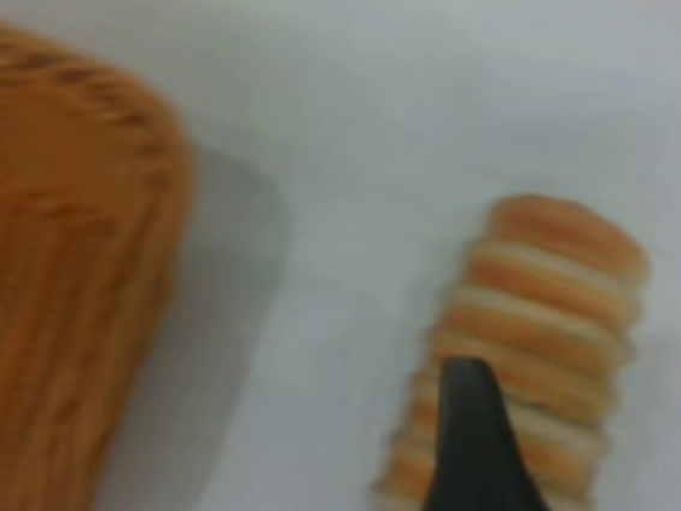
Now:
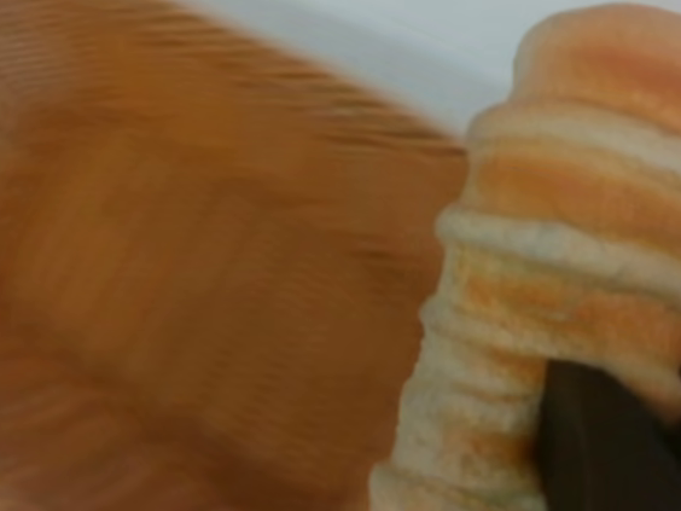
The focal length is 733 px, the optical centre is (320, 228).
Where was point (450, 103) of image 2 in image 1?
[154, 57]
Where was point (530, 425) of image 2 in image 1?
on the gripper
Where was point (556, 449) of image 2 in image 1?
on the gripper
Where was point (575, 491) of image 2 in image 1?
on the gripper
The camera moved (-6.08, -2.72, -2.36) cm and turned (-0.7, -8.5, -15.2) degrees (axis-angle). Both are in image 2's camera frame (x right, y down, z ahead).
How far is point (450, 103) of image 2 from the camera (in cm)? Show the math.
Match in image 1: (154, 57)
Lens distortion: small
Without the rotation = (154, 57) rotated by (0.7, 8.5, 15.2) degrees = (314, 28)
Parallax in x = 314 - 450 = -136 px
Pixels from centre = 314 - 320 = -6 px
Depth = (focal length * move right - pixels from centre * move ahead) / parallax = (733 * (-6.08) - (-6) * (-2.36)) / (-136) = (-4456.64 - 14.16) / (-136) = -4470.8 / (-136) = 32.9 cm
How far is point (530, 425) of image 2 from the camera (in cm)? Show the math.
Match in image 1: it moves with the camera, so can't triangulate
Estimated depth ≈ 10.3 cm
